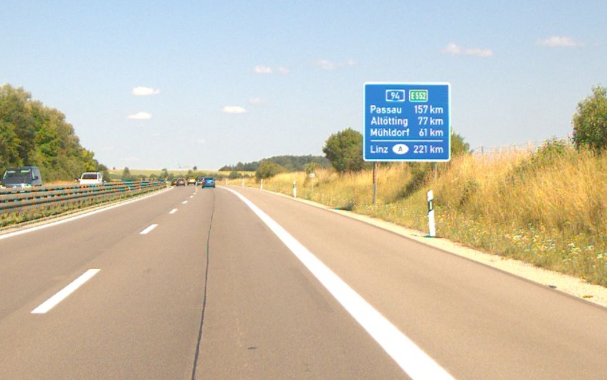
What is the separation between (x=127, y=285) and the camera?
15657mm

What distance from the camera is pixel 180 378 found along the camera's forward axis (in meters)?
8.69

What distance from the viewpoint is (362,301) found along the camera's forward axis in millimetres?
13684

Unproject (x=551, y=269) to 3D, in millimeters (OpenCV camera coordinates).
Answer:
(3906, 1193, 18501)

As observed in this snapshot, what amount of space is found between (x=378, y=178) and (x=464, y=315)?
4824cm

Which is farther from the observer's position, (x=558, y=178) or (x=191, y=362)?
(x=558, y=178)

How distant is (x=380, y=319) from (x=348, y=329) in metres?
0.85

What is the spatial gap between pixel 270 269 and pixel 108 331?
738 centimetres

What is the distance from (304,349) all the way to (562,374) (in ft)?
7.35

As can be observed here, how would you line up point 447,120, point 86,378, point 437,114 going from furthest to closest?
point 447,120 > point 437,114 > point 86,378

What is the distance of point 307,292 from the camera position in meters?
14.8

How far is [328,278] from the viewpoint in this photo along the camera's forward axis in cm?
1664

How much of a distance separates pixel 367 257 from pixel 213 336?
956cm

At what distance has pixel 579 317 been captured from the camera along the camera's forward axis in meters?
12.2

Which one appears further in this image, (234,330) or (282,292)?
(282,292)

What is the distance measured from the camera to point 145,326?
11445 millimetres

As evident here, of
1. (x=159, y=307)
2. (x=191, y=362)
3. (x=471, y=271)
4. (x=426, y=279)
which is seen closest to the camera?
(x=191, y=362)

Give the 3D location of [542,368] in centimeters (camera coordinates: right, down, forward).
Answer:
(185, 132, 910)

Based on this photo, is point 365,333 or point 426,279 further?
point 426,279

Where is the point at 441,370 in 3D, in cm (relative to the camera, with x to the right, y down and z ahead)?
(106, 133, 901)

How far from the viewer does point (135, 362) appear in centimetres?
923

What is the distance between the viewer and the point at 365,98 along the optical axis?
1838 inches

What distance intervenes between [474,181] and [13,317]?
26355mm
